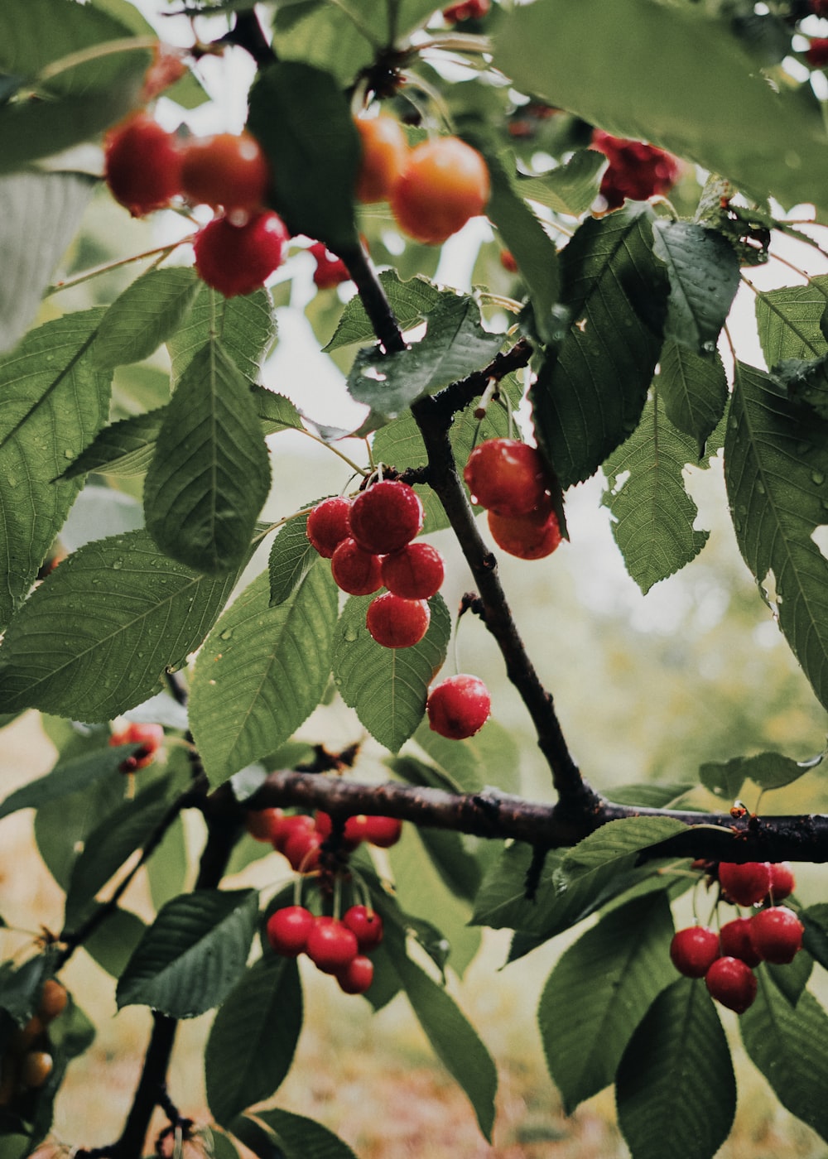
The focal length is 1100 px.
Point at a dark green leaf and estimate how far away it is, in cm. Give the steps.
Location: (191, 953)
Edge pixels: (118, 1008), (254, 892)
Size in pixels = √((254 − 118)² + (1008 − 892)²) = 179 px
Actual size ≈ 7.4 cm
Distance from the camera = focal length × actual size / size in pixels = 1100 × 7.4 / 179 = 45.5 cm
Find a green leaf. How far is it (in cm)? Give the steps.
Location: (602, 344)
Edge pixels: (567, 486), (633, 203)
Size in pixels = √((633 − 567)² + (486 − 203)²) = 291 px
Actual size ≈ 7.4 cm
Distance from the camera = focal length × actual size / size in pixels = 1100 × 7.4 / 291 = 28.0 cm
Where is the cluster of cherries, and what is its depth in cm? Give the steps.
Location: (743, 933)
Edge pixels: (709, 990), (787, 861)
Size in pixels = √((787 − 709)² + (990 − 861)²) = 151 px
Actual size ≈ 5.6 cm
Distance from the camera = focal length × actual size / size in pixels = 1100 × 5.6 / 151 = 40.8 cm
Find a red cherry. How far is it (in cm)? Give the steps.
Location: (142, 165)
Edge pixels: (133, 113), (150, 212)
Size in pixels = √((150 − 133)² + (212 − 113)²) = 100 px
Actual size ≈ 2.0 cm
Distance from the camera = focal length × actual size / size in pixels = 1100 × 2.0 / 100 = 22.0 cm
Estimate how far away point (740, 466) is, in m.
0.329
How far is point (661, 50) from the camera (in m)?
0.196
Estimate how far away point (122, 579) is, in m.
0.346
